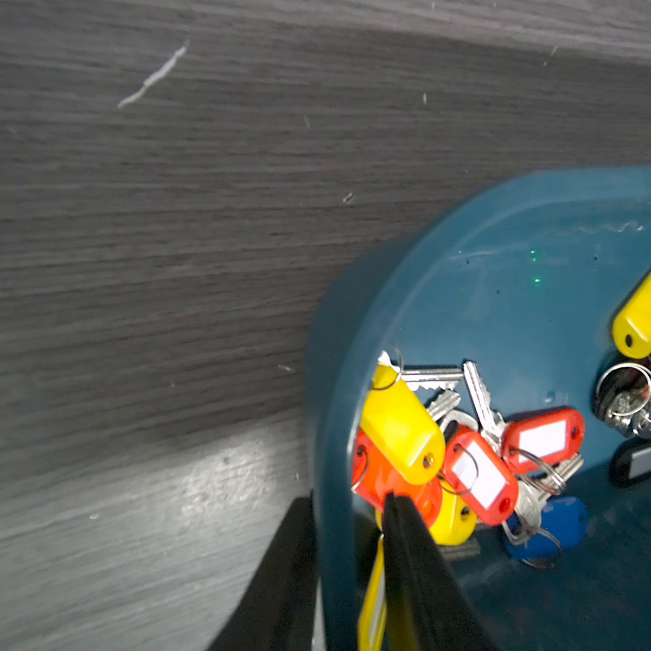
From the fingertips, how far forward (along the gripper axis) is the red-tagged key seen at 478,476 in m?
0.030
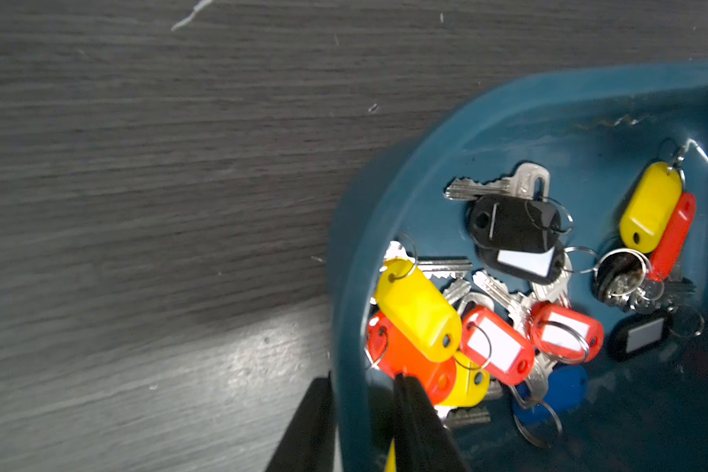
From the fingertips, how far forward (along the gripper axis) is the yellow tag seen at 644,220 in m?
0.077
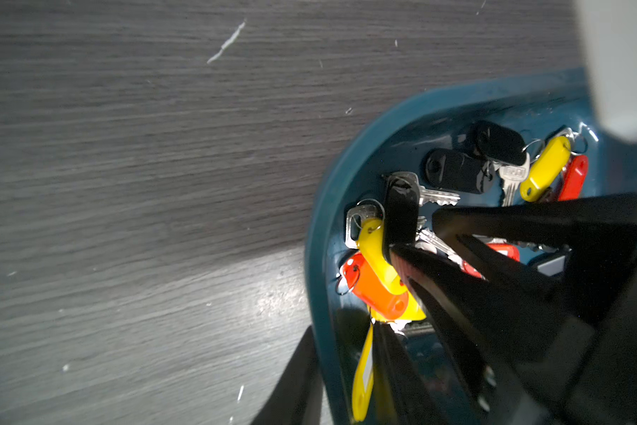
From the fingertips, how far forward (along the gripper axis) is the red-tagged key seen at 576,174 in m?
0.089
